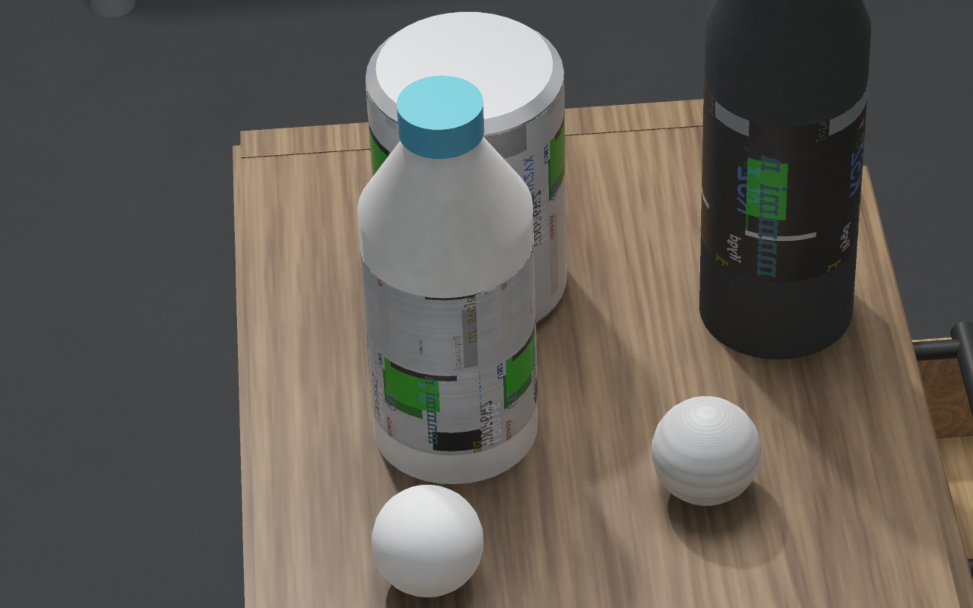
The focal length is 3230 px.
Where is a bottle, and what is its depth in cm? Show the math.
Pixel: (448, 293)
Opposite edges: (363, 282), (534, 276)
Size in the image = √((534 - 363)² + (282 - 276)²) = 171 px
True size ≈ 6.1 cm
Distance from the camera = focal length × true size / size in the image = 3230 × 6.1 / 171 = 115.2 cm
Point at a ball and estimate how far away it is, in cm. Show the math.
Pixel: (706, 451)
Opposite edges: (706, 396), (706, 505)
Size in the image = 505 - 396 = 109 px
True size ≈ 4.0 cm
Distance from the camera = focal length × true size / size in the image = 3230 × 4.0 / 109 = 118.5 cm
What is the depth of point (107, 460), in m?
1.742
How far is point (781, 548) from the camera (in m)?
1.167
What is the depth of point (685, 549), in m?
1.168
